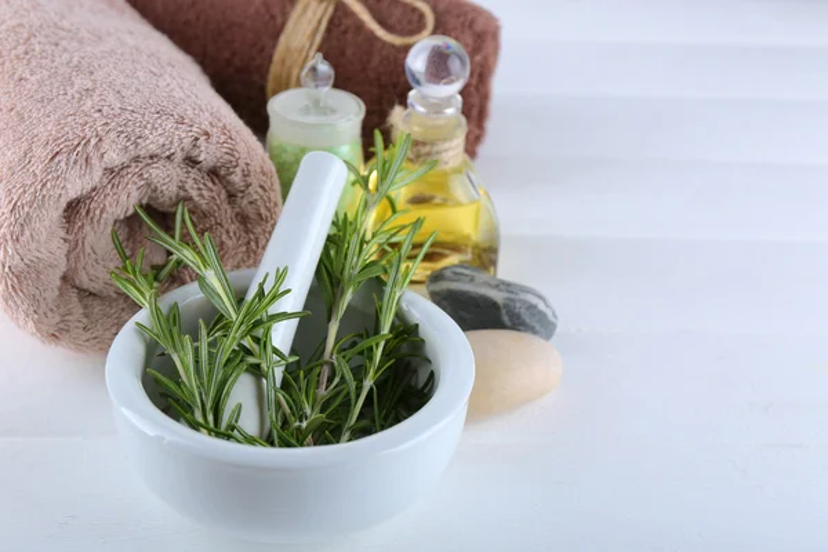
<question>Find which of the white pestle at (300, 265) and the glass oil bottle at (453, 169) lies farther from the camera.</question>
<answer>glass oil bottle</answer>
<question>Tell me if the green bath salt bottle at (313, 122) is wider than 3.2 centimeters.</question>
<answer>yes</answer>
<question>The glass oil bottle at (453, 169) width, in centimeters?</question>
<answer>5</answer>
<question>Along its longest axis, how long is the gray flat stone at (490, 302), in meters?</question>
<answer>0.05</answer>
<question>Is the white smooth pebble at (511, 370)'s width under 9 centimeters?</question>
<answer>yes</answer>
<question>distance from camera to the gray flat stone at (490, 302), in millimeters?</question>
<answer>618</answer>
